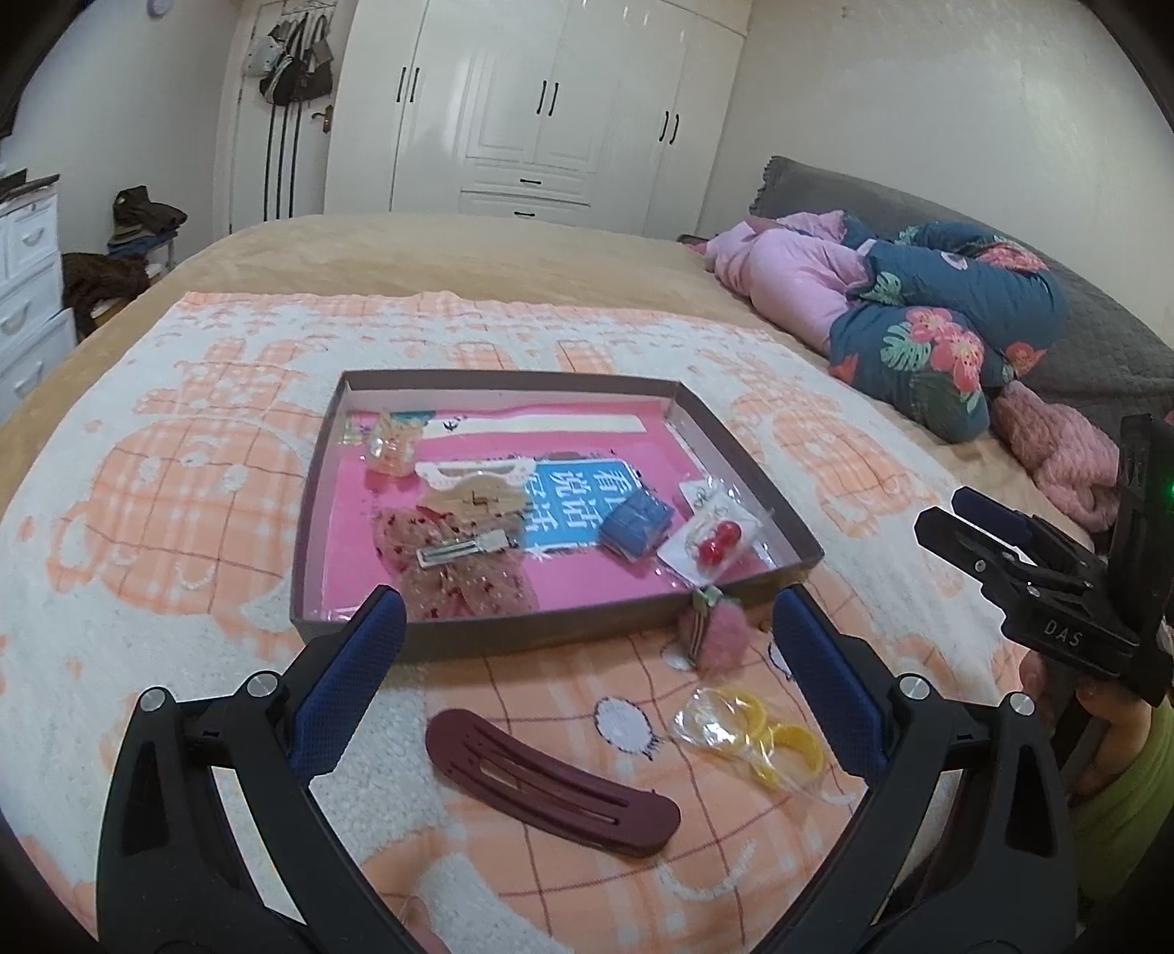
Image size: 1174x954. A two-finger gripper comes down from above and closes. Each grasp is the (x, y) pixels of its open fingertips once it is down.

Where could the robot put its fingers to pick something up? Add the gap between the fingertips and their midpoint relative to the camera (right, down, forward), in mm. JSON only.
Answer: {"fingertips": [[605, 509], [671, 553]], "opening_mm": 52, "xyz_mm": [32, 39, 280]}

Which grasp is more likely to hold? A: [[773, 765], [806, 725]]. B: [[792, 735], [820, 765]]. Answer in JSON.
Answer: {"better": "A", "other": "finger_hits_object"}

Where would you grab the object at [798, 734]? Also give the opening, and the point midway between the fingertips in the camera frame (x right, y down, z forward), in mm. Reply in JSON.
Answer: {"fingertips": [[777, 782], [809, 705]], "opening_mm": 51, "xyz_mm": [104, 136, 177]}

